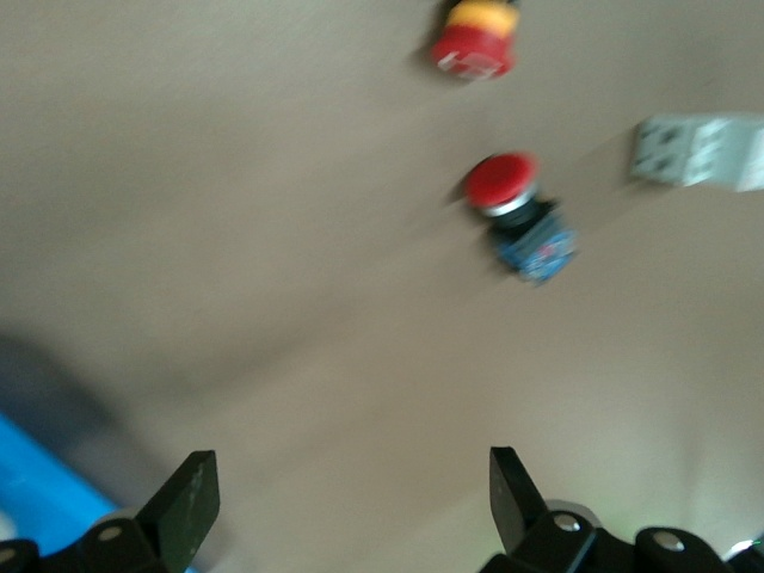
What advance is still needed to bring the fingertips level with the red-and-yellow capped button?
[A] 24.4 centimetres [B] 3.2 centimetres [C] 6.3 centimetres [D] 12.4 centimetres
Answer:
[C]
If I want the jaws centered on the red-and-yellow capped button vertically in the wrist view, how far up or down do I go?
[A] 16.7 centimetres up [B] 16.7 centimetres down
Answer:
[A]
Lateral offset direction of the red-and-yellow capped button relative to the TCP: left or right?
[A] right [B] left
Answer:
[A]
